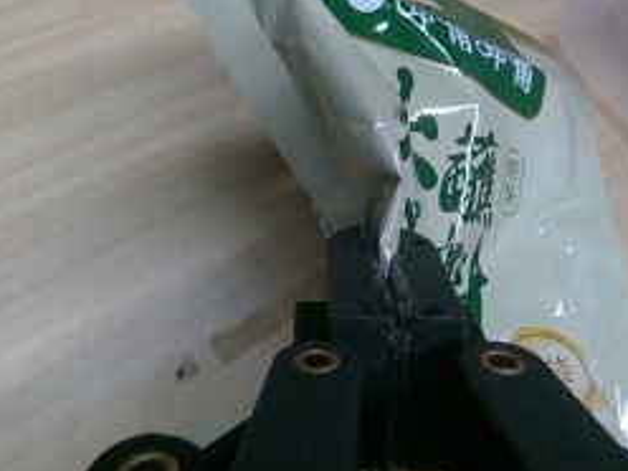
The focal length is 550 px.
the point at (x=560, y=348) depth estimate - 0.122 m
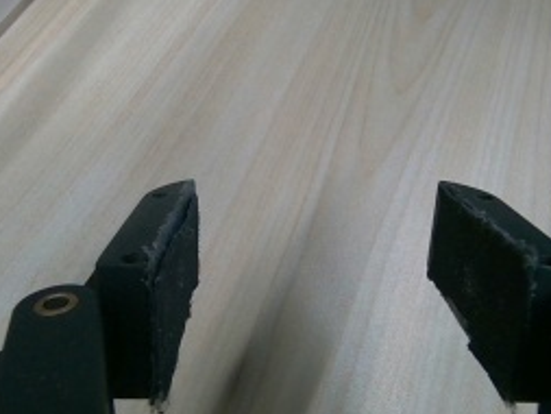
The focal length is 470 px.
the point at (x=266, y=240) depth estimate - 0.146 m
